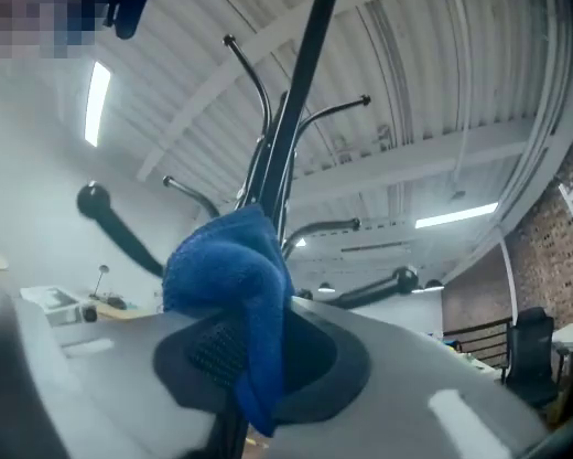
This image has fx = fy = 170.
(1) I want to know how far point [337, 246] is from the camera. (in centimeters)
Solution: Somewhere near 377 centimeters.
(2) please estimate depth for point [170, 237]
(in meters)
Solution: Approximately 2.67 meters.
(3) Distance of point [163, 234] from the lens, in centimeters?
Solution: Close to 257 centimeters.
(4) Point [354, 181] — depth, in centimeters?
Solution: Point [354, 181] sits about 180 centimeters away.
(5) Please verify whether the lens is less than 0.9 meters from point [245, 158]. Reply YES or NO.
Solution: NO
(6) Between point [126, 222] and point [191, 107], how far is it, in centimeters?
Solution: It's about 222 centimeters.
